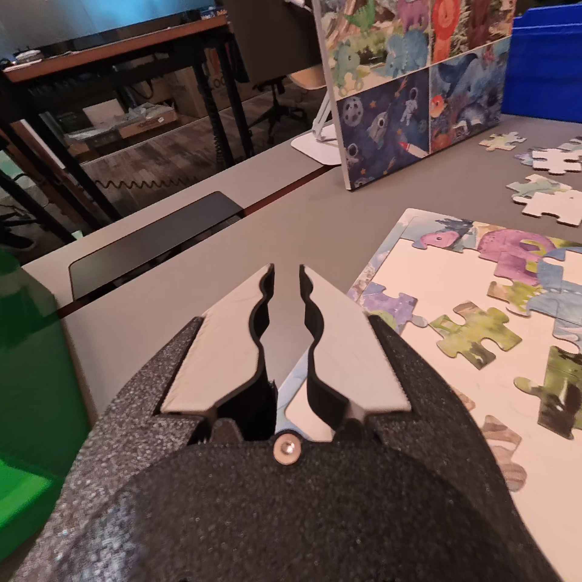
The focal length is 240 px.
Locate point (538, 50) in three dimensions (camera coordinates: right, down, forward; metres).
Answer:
(0.368, -0.358, 0.363)

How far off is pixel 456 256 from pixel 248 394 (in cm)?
26.6

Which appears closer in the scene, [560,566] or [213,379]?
[213,379]

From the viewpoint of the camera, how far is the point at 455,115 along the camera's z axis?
373 millimetres

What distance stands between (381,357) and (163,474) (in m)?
0.06

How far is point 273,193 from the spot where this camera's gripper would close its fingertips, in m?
0.29

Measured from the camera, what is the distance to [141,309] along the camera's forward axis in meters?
0.28

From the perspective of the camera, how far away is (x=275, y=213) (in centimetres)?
35.8

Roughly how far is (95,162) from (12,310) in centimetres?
376.9

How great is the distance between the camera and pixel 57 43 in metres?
2.48

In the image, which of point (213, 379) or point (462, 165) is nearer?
point (213, 379)

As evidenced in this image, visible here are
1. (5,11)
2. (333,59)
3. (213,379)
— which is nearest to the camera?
(213,379)

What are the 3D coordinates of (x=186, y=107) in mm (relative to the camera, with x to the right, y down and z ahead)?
(-1502, -2652, 3522)

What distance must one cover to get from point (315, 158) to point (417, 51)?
187mm

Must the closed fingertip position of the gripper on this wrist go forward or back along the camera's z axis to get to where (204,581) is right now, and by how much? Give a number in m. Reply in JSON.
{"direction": "back", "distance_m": 0.116}

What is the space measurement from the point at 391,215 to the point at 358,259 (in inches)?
3.60

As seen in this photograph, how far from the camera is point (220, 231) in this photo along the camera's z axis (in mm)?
360

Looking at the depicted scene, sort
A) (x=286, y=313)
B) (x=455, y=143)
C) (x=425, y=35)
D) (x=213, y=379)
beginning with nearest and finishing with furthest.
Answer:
1. (x=213, y=379)
2. (x=286, y=313)
3. (x=425, y=35)
4. (x=455, y=143)

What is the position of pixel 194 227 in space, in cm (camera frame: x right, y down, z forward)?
(-14.8, -9.7, 37.2)

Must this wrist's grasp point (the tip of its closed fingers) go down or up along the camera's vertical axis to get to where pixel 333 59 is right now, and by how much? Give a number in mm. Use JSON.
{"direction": "up", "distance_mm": 251}

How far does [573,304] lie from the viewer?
0.658ft

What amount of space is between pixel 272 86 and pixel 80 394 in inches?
114.67

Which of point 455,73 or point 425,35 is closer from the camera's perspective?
point 425,35

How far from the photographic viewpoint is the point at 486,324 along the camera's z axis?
0.664ft

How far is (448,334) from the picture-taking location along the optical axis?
0.20m

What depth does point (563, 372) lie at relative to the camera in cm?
17.1

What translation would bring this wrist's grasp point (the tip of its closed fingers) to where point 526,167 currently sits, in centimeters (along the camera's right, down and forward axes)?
(31.5, -15.0, 17.4)
